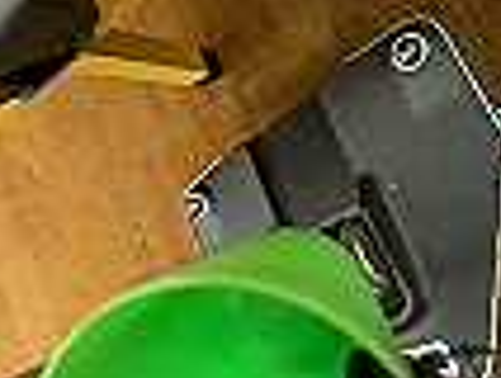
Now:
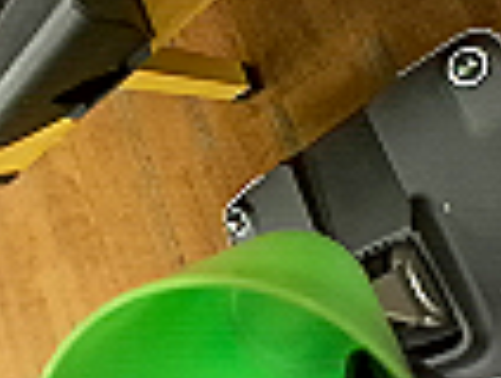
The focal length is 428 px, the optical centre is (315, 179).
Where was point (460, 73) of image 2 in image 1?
[403, 58]
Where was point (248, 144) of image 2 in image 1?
[208, 129]
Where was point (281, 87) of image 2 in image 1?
[239, 73]
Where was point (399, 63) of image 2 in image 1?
[349, 49]
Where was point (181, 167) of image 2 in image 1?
[143, 154]
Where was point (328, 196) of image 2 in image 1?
[283, 177]
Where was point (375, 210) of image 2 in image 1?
[327, 189]
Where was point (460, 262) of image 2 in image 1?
[404, 235]
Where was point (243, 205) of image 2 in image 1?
[201, 187]
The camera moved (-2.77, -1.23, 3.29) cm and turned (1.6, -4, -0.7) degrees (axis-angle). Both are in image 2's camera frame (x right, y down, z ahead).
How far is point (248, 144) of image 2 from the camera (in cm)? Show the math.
Same point in image 1: (208, 129)
Lens distortion: small
Without the rotation = (208, 129) rotated by (-1.6, 4, 0.7) degrees = (240, 141)
Parallax in x = 240 - 248 = -8 px, too small to triangulate
Estimated depth: about 124.1 cm
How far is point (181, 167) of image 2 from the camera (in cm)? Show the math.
Same point in image 1: (143, 154)
Lens distortion: small
Without the rotation = (143, 154) rotated by (-1.6, 4, 0.7) degrees = (177, 165)
Parallax in x = 177 - 181 = -4 px, too small to triangulate
Estimated depth: about 142.3 cm
